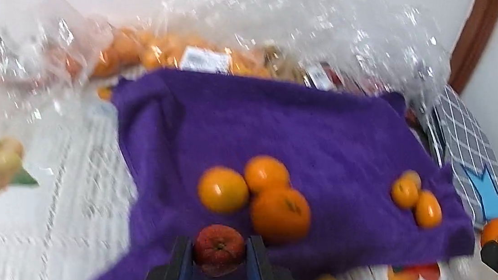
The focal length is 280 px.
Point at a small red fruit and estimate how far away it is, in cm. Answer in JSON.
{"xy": [219, 249], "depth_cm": 11.5}
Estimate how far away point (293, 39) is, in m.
0.356
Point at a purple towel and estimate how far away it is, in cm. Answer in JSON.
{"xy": [268, 126], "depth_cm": 29.4}
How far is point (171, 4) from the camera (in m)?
0.313
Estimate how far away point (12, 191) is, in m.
0.180
